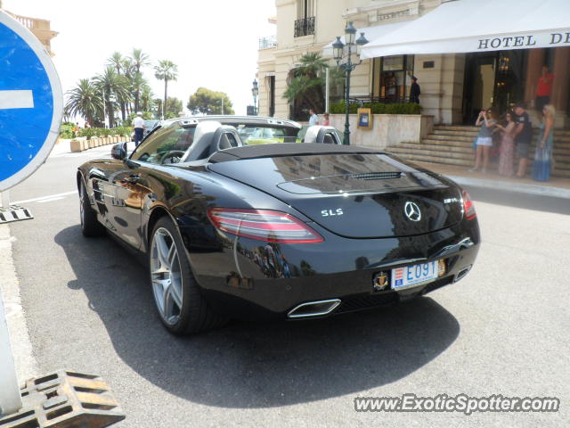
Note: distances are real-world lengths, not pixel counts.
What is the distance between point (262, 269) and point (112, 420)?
0.96m

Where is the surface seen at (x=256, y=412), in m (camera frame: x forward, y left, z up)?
(2.41, 0.13, -0.92)

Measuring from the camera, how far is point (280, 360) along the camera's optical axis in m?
2.90

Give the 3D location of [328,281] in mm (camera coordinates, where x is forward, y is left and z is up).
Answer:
(2615, -218, -340)

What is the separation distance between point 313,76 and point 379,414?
23.1 meters

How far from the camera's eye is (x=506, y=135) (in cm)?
1274

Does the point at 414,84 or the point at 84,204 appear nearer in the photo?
the point at 84,204

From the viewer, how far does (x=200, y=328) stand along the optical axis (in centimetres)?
310

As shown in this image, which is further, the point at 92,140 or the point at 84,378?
the point at 92,140

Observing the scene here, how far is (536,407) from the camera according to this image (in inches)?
96.0

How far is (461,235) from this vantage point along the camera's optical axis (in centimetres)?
312

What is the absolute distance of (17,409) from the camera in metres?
2.30

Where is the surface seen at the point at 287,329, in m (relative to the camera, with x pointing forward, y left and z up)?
(3.32, -0.01, -0.74)

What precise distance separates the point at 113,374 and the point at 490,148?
12.7 m

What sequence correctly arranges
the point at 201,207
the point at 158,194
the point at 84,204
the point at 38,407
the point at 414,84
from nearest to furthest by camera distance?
the point at 38,407 < the point at 201,207 < the point at 158,194 < the point at 84,204 < the point at 414,84

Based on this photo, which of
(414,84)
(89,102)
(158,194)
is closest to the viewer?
(158,194)

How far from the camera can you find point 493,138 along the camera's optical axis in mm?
13852

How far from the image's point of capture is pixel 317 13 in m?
25.2

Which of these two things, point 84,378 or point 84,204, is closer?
point 84,378

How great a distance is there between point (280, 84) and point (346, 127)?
12.1 metres

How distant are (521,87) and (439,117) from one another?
288 centimetres

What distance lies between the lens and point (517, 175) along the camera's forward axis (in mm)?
12516

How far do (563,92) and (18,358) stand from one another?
17621mm
